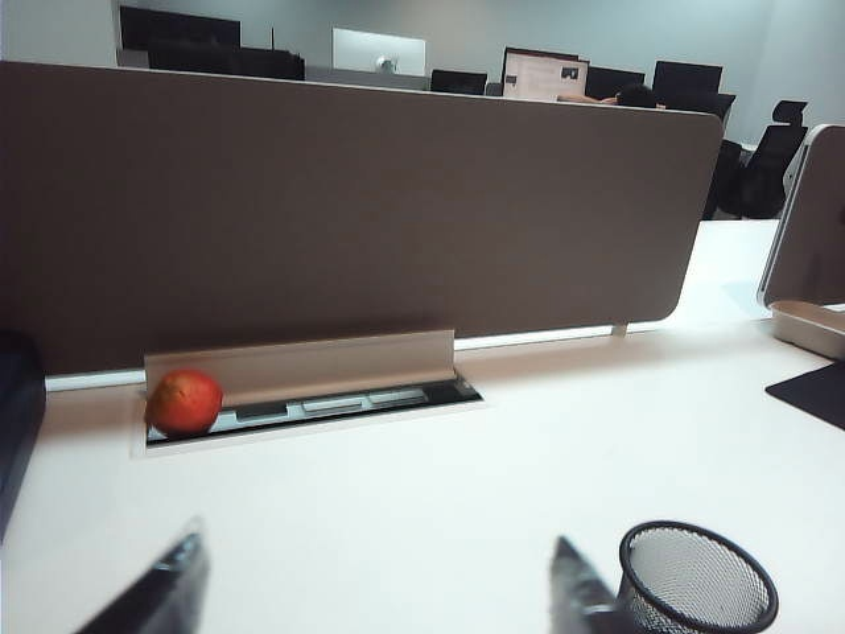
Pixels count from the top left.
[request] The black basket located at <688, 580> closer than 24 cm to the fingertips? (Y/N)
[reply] N
